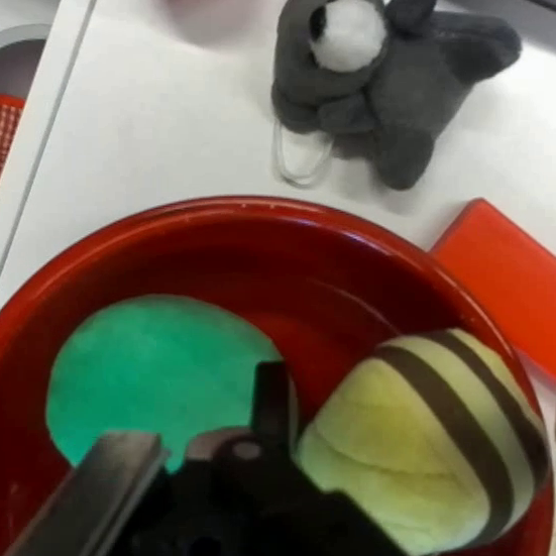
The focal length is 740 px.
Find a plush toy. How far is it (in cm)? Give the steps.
Location: (379, 64)
Opposite edges: (284, 4), (456, 112)
Apparent span = √((456 - 284)² + (112 - 4)²) = 203 px
Real span ≈ 5.6 cm
Depth = focal length · real span / apparent span = 740 · 5.6 / 203 = 20.4 cm
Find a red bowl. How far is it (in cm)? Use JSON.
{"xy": [286, 260], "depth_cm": 21.1}
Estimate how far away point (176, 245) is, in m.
0.195
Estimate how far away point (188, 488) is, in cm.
12.1
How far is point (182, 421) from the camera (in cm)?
18.1
